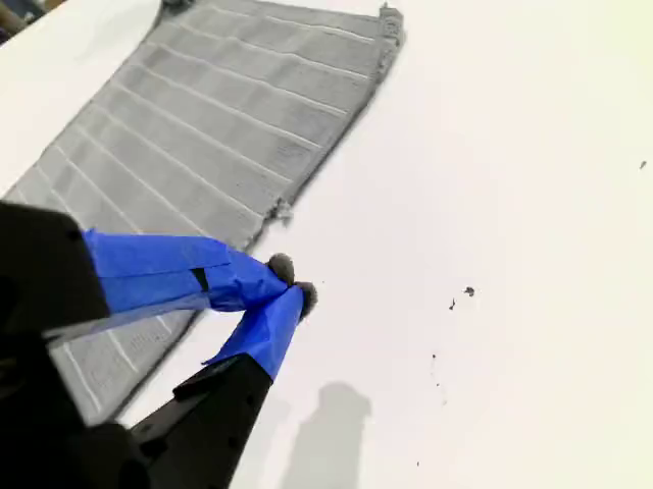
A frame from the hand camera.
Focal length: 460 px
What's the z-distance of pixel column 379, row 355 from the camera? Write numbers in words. Eighteen centimetres
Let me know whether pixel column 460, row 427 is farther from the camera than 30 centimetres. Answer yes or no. No
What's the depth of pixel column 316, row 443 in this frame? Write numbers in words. Eighteen centimetres
